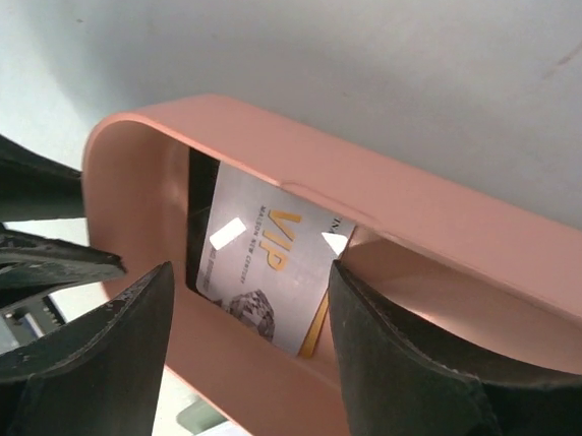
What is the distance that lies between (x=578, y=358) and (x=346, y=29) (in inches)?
4.12

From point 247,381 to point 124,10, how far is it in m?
0.15

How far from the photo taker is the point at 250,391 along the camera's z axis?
6.51 inches

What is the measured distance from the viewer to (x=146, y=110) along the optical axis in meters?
0.12

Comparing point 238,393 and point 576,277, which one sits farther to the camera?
point 238,393

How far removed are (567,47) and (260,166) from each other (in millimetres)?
72

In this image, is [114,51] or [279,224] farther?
[114,51]

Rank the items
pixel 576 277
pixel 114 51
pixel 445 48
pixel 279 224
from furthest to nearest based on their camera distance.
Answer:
1. pixel 114 51
2. pixel 279 224
3. pixel 445 48
4. pixel 576 277

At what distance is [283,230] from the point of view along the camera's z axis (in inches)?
6.14

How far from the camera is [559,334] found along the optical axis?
0.380 ft

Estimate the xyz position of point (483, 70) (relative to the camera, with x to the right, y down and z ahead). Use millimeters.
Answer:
(46, -36, 110)

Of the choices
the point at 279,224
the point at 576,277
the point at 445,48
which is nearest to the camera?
the point at 576,277

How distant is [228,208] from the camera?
16.6cm

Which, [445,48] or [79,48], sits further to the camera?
[79,48]

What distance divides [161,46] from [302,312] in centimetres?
11.5

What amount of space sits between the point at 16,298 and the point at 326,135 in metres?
0.13

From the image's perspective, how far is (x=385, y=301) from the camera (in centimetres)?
10.9

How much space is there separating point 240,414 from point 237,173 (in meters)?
0.09

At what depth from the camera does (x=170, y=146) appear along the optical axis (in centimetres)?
16.5

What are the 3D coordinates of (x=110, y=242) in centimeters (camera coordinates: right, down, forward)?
(-7.2, 1.0, 16.9)

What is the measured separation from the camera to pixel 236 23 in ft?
0.47

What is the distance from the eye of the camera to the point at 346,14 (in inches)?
4.84

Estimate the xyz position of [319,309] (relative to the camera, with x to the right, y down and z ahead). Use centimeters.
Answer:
(1.0, 3.4, 16.2)
